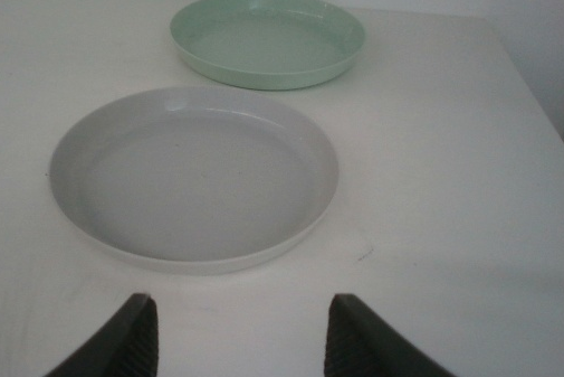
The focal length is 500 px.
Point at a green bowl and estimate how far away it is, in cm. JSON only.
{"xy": [261, 40], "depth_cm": 50.9}
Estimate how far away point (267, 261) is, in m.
0.288
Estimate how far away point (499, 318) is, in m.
0.264
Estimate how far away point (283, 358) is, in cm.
24.5
